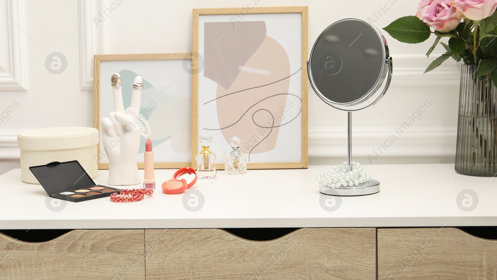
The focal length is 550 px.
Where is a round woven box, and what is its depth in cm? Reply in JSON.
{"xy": [58, 149], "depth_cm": 100.2}
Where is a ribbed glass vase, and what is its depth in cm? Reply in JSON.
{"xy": [488, 127], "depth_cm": 101.6}
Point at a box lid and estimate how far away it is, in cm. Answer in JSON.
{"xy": [58, 138], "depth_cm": 100.0}
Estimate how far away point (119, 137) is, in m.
0.994
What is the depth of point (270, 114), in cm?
113.5
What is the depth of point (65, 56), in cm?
118.0
